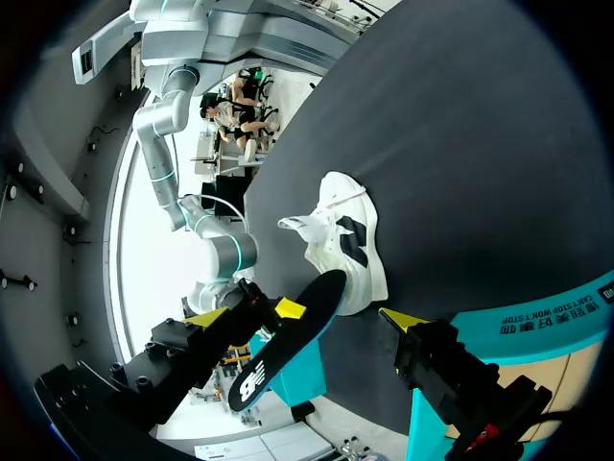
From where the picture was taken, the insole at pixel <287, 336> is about 24.4 cm away.
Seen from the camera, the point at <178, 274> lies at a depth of 269.4 cm.
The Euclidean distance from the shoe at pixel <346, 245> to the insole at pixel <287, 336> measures 17.8 cm.
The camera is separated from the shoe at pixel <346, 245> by 34.1 cm.
